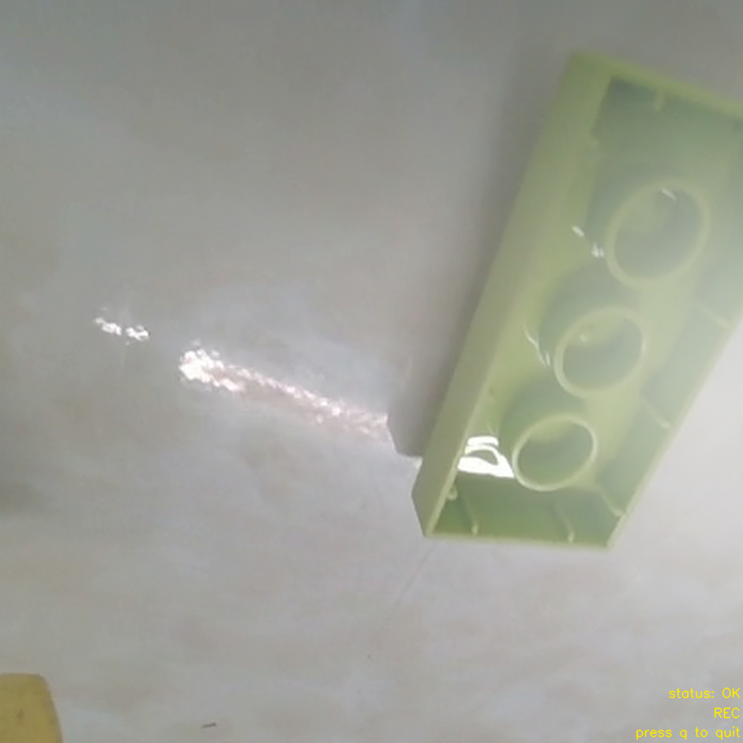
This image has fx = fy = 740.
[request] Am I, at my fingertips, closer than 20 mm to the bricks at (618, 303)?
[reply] No.
